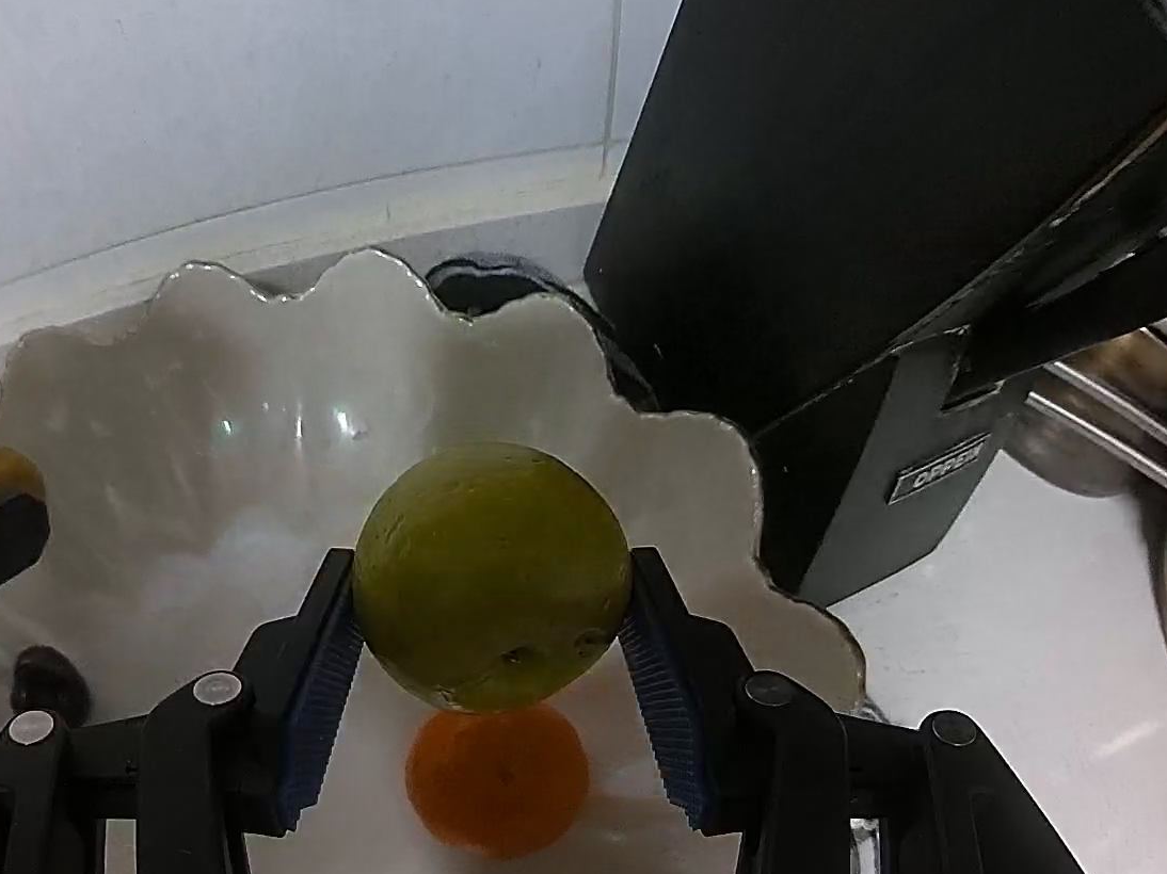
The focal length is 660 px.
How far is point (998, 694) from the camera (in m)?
0.165
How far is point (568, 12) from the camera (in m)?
0.217
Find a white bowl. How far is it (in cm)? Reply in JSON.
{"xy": [206, 449], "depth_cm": 20.7}
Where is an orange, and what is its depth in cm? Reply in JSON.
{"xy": [496, 786], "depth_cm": 13.1}
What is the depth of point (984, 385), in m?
0.121
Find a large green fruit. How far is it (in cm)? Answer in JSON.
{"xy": [491, 573], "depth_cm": 9.4}
